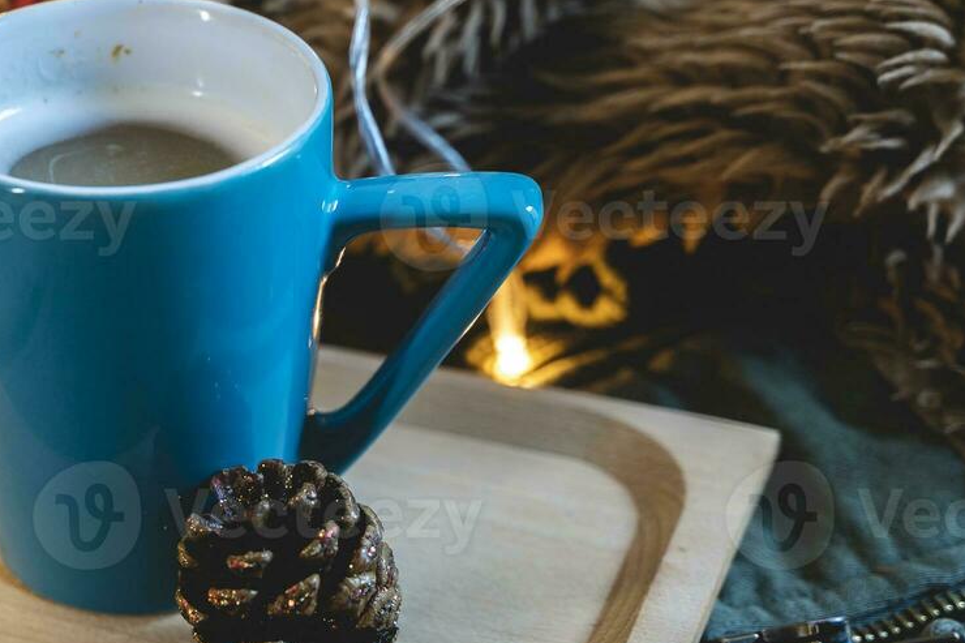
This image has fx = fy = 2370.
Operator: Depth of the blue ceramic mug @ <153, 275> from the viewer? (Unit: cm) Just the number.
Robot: 43.9
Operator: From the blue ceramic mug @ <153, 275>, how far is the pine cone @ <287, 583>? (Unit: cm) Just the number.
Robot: 6.5
